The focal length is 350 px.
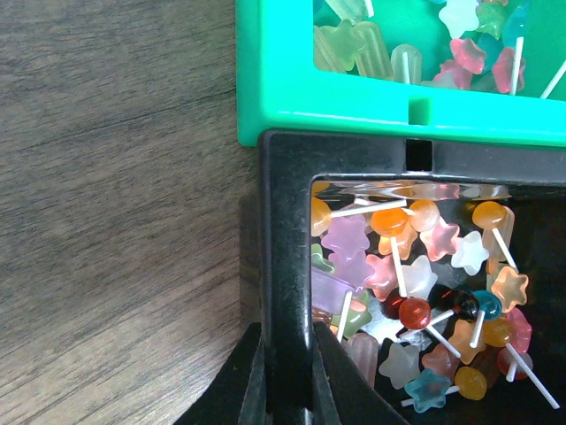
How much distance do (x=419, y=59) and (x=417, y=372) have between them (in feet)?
0.486

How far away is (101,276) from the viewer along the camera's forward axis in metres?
0.127

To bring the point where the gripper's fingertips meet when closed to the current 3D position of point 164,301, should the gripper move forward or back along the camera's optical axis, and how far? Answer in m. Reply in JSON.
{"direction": "forward", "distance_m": 0.039}

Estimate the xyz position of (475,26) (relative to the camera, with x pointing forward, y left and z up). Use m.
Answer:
(0.170, -0.094, 0.094)

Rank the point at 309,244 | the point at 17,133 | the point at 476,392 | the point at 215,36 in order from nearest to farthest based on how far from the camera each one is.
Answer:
the point at 309,244
the point at 17,133
the point at 215,36
the point at 476,392

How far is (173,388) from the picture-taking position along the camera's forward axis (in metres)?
0.136

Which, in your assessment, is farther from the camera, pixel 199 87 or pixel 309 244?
pixel 199 87

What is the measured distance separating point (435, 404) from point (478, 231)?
87 mm

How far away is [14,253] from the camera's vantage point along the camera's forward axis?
11.7 cm

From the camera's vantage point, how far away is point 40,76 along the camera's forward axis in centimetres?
11.9

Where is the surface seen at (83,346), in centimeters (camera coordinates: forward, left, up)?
(12.5, 7.4, -4.8)

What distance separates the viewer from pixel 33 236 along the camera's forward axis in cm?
11.9

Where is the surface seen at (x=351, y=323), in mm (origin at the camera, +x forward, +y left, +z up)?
(152, -28, -47)

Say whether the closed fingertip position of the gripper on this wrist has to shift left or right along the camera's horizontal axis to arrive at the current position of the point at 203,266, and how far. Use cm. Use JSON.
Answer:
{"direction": "left", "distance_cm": 3.4}

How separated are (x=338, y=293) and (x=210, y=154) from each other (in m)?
0.078

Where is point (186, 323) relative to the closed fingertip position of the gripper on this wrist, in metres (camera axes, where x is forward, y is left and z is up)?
(0.042, 0.040, -0.008)

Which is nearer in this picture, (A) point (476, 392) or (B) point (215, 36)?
(B) point (215, 36)

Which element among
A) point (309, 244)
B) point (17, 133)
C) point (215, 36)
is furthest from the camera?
point (215, 36)

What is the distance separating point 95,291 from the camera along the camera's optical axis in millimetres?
126

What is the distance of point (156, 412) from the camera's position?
134mm

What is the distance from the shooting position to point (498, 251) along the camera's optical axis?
175 millimetres

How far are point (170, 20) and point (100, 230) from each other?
0.084m

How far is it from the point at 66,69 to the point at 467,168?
5.26 inches

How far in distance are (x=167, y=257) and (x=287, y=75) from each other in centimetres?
9.2

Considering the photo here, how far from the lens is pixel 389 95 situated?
0.073 m

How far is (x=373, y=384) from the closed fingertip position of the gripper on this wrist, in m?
0.085
